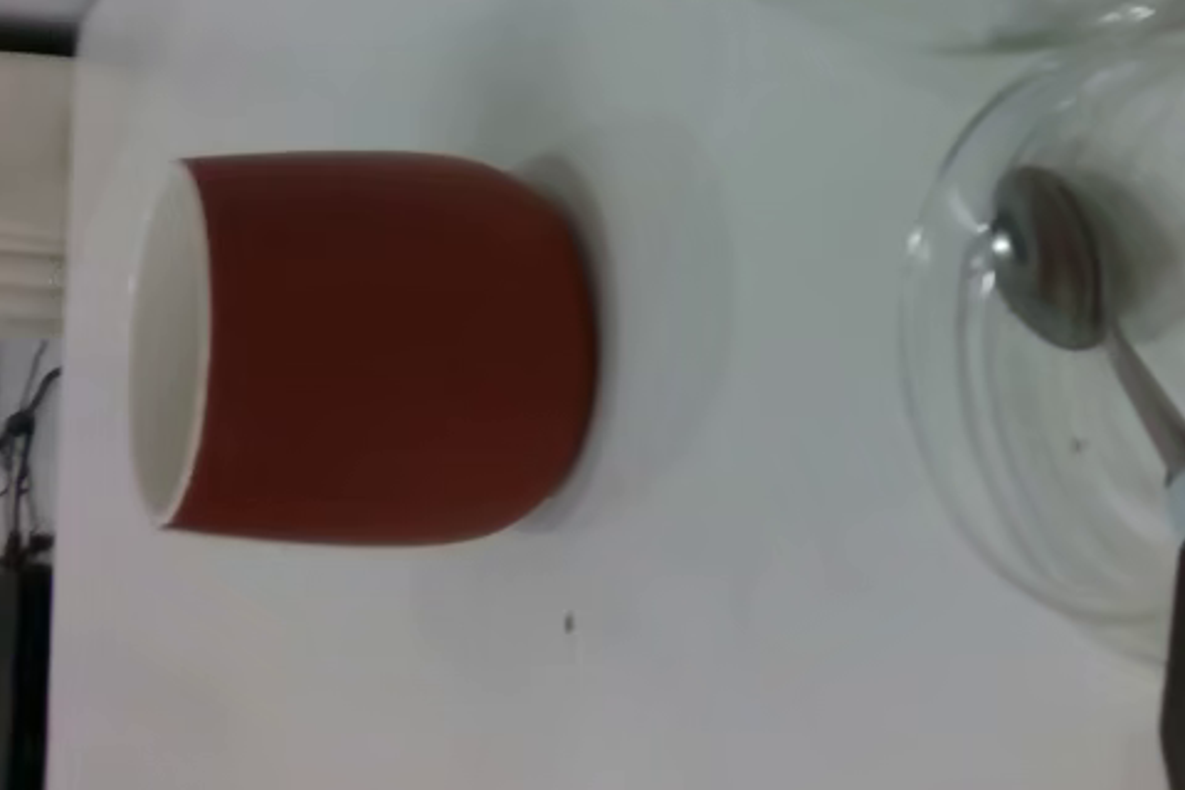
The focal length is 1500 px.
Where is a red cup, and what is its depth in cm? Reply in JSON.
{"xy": [378, 346], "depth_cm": 31.4}
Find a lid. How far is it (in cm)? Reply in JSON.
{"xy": [959, 366], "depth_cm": 24.1}
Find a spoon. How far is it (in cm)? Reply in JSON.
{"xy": [1060, 265], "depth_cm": 21.5}
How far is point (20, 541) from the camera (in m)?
1.45
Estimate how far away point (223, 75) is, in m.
0.64
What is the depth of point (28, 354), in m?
1.51
